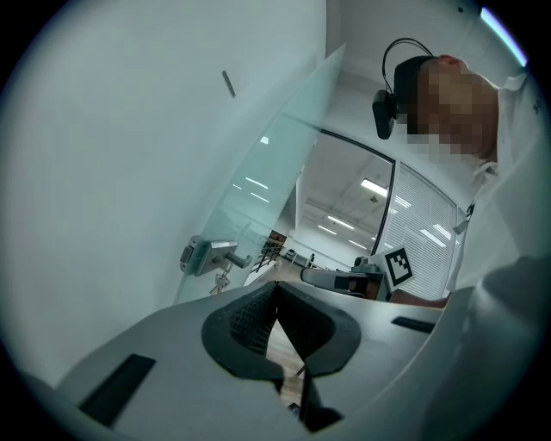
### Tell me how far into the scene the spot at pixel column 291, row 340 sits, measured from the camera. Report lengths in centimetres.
About 8.6 cm

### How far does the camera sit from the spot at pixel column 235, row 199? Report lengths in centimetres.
About 26.5 cm

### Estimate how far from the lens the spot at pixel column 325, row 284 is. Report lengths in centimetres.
About 19.8 cm

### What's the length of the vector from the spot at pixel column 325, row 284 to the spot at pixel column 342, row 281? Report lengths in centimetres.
About 2.8 cm

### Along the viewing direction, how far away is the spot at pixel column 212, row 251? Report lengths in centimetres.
About 23.4 cm

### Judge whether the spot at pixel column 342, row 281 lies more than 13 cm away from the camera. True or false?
True

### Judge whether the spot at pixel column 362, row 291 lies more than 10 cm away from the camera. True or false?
True

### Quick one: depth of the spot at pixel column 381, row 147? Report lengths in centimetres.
About 102.9 cm

